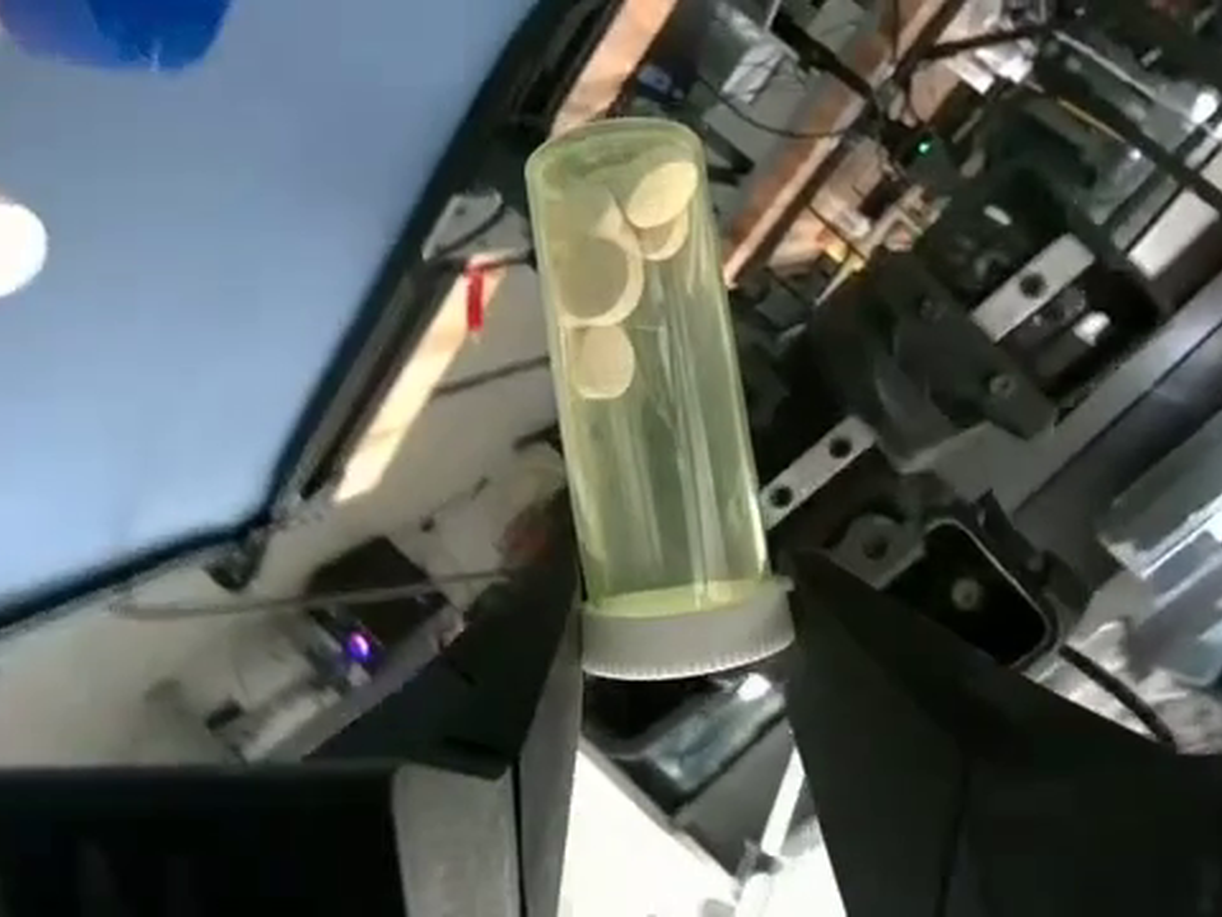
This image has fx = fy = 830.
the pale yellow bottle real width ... 0.9 inches
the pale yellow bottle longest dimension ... 2.7 inches
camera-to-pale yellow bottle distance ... 3.8 inches
